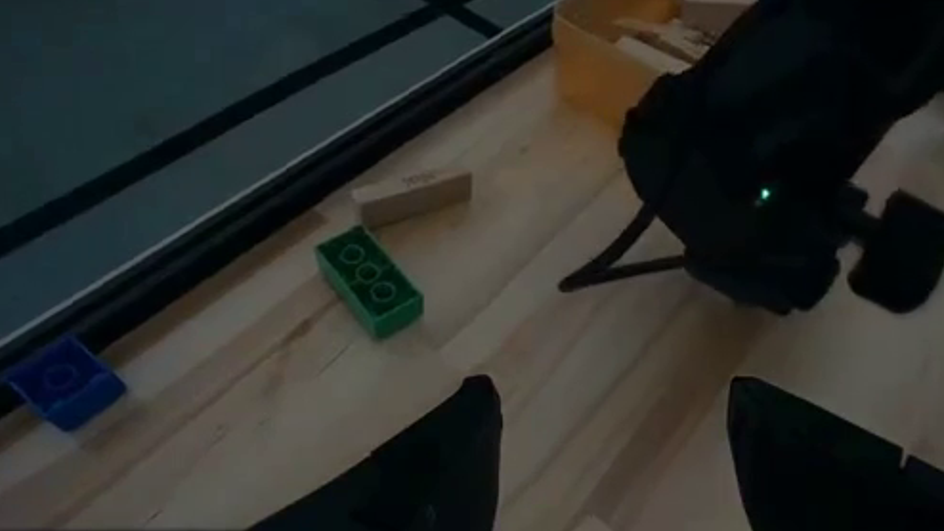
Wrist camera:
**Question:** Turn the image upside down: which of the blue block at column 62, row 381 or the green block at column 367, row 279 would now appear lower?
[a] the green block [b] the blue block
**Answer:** [a]

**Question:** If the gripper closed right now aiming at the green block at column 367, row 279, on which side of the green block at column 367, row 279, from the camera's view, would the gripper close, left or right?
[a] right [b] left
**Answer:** [a]

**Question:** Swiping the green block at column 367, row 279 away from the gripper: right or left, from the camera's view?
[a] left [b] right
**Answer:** [a]

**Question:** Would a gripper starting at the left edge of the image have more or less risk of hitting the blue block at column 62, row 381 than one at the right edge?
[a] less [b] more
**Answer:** [b]

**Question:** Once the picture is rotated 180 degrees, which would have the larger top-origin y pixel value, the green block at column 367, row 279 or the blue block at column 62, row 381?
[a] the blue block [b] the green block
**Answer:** [b]

